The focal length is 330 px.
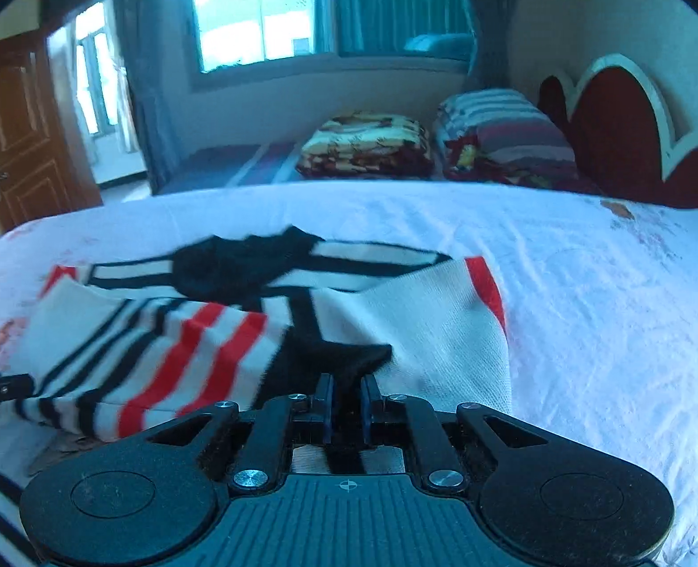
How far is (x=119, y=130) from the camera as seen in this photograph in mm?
2820

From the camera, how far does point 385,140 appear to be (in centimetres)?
111.8

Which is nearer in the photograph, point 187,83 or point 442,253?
point 442,253

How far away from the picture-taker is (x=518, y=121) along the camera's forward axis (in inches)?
41.19

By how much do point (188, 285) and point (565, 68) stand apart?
193.4cm

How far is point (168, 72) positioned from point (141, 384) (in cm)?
203.8

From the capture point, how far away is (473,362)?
0.19m

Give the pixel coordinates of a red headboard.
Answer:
(616,141)

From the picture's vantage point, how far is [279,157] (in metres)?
1.46

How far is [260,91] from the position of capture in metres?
1.57

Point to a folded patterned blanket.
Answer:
[367, 145]

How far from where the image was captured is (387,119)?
53.49 inches

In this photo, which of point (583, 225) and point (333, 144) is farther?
point (333, 144)

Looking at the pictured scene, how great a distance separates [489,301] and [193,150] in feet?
6.59

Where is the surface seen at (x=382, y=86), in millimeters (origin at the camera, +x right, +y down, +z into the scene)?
(177, -1049, 1545)

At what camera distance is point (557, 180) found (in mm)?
1060

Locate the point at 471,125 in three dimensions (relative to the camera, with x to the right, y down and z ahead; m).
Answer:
(0.480, -0.629, 1.148)

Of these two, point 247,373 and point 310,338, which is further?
point 310,338

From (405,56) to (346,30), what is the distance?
357mm
